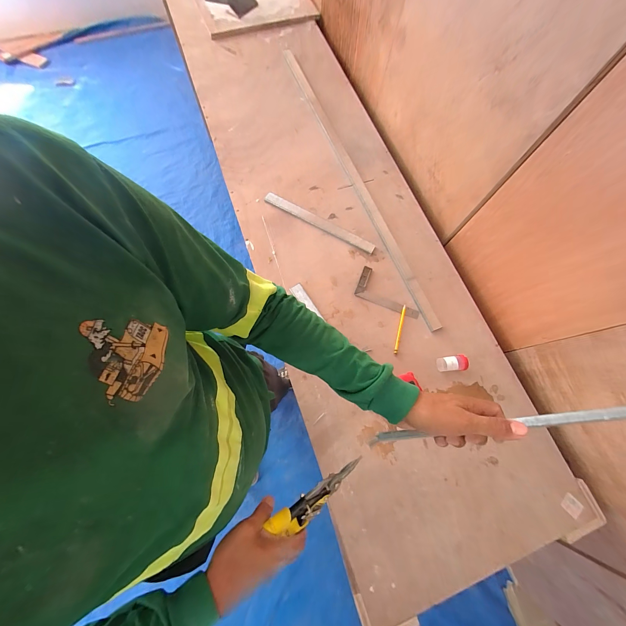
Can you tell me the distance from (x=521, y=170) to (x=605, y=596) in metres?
1.16

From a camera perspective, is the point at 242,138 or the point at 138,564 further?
the point at 242,138

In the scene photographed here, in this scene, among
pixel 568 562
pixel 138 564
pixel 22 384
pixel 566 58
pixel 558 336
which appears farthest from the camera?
pixel 568 562

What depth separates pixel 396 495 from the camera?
64.1cm

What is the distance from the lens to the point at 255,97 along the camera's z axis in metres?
1.04

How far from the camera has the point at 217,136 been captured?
3.043 feet

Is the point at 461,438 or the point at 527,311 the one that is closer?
the point at 461,438

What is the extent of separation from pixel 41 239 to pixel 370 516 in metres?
0.76

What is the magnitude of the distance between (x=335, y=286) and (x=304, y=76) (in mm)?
895

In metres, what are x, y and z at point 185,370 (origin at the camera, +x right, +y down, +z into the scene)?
(-0.126, 0.057, 0.266)

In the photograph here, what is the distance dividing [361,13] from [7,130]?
1081 mm

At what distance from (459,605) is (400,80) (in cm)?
199.0

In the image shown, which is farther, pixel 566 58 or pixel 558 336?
pixel 558 336

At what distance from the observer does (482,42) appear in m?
0.57

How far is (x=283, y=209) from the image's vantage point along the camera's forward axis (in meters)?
0.87

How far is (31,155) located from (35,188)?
2.2 cm

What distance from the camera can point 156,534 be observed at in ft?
0.86

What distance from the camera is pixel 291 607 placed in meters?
1.07

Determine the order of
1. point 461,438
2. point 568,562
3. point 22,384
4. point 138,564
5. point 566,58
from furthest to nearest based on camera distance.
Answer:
point 568,562 → point 566,58 → point 461,438 → point 138,564 → point 22,384

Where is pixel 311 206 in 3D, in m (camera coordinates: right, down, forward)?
(-0.003, -0.347, 0.873)

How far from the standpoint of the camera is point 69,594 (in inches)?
7.67

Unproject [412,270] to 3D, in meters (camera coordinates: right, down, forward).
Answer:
(0.305, -0.132, 0.826)

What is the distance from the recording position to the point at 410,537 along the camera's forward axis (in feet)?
2.02
